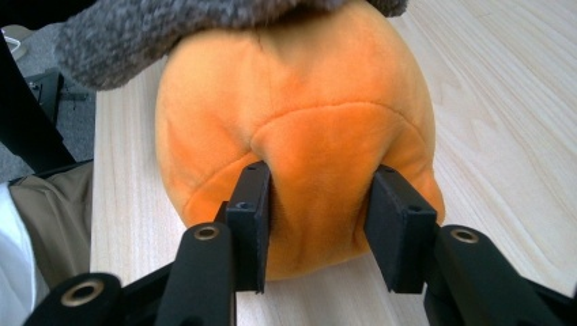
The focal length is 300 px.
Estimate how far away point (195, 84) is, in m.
0.091
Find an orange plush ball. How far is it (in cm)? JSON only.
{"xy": [300, 116], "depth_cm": 8.0}
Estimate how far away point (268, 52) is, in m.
0.082
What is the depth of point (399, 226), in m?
0.071
